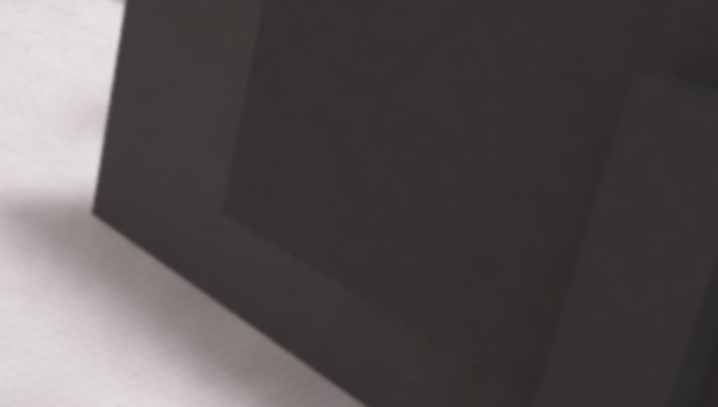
<question>Less than 50 centimeters from the camera: is that where the surface at 39,361 is? Return a boolean.</question>
<answer>false</answer>
<question>In this picture, how far from the camera is the surface at 271,298, in cm?</question>
<answer>80.5 centimeters</answer>
<question>Estimate depth: the surface at 80,218. (Unit: cm)</question>
<answer>94.1 centimeters</answer>
